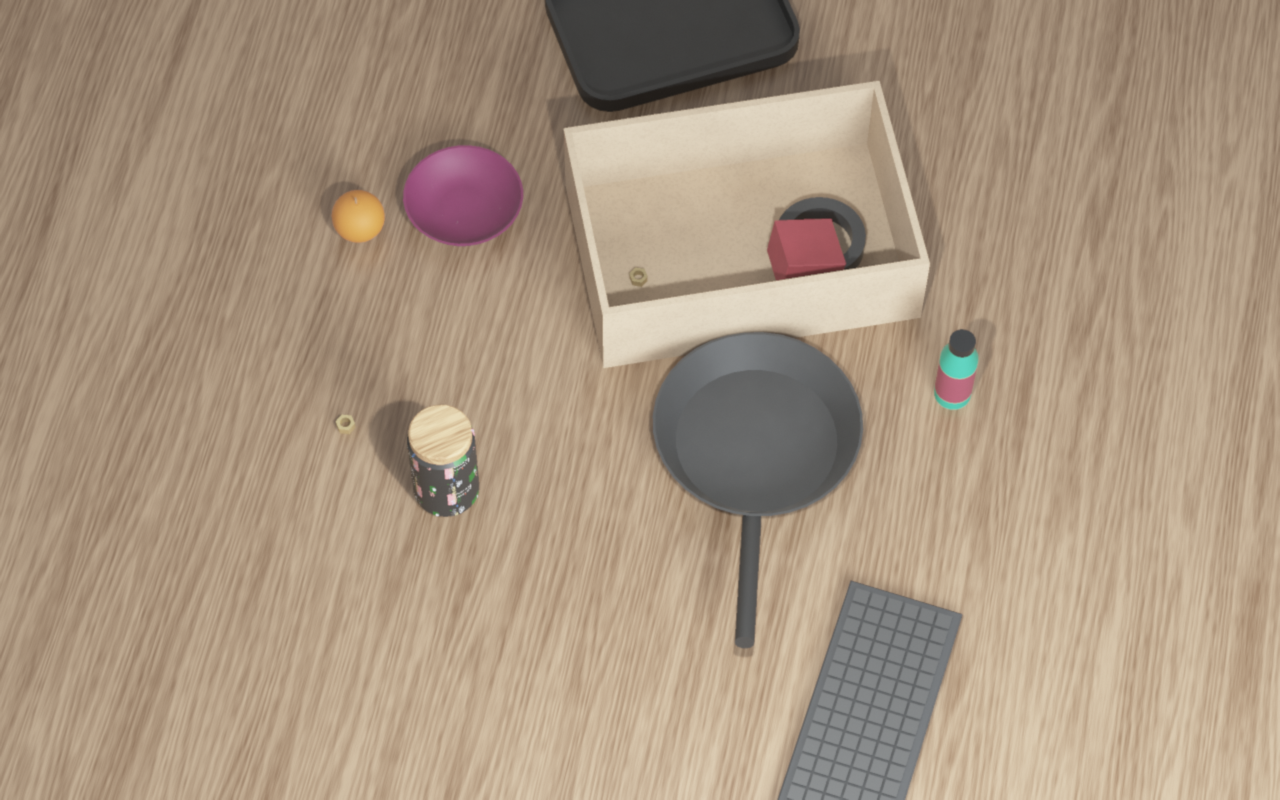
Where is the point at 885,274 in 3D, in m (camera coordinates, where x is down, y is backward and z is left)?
(-0.144, -3.373, -0.281)

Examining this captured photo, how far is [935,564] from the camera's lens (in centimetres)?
331.6

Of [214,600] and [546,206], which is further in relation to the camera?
[546,206]

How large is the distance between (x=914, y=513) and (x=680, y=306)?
35.5cm

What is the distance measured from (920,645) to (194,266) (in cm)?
97.7

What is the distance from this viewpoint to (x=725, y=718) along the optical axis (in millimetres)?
3222

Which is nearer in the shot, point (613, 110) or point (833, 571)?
point (833, 571)

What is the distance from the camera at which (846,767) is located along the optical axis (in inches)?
125.06

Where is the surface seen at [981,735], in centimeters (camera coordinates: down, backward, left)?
(36.6, -321.4, -37.2)

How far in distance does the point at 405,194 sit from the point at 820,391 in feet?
1.82

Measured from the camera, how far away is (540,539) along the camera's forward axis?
332.9 centimetres

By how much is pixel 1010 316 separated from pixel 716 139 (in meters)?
0.41

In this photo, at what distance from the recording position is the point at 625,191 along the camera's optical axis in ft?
11.67

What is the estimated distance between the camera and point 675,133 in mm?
3498

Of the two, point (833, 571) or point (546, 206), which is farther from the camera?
point (546, 206)

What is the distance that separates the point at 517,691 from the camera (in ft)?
10.62

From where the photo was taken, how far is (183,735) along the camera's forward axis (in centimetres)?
321.0
